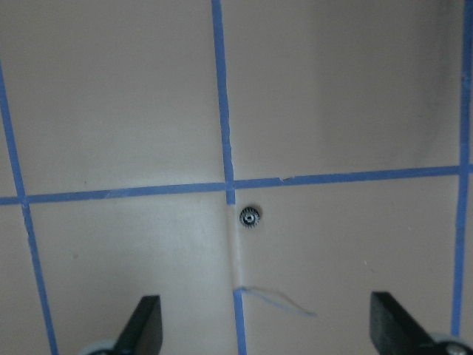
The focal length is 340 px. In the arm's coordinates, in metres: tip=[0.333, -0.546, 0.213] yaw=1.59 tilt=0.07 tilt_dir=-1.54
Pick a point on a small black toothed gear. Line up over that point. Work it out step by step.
Small black toothed gear: pixel (250, 217)
Spot straight below the gripper: (264, 207)
Offset right in the image ≈ -0.015 m
Offset up in the image ≈ -0.011 m
Image right, in the arm's axes = (cos(yaw), sin(yaw)) = (cos(1.59), sin(1.59)) = (-0.019, 1.000)
Image up, in the arm's axes = (-sin(yaw), cos(yaw)) = (-1.000, -0.019)
Move = offset right · image right + offset up · image up = -0.015 · (-0.019, 1.000) + (-0.011) · (-1.000, -0.019) = (0.011, -0.015) m
Goal = tip + move = (0.333, -0.546) + (0.011, -0.015) = (0.344, -0.561) m
Distance to move = √(0.011² + (-0.015)²) = 0.019 m
Lined up to begin with (within 0.02 m)? 0.019 < 0.02, so yes
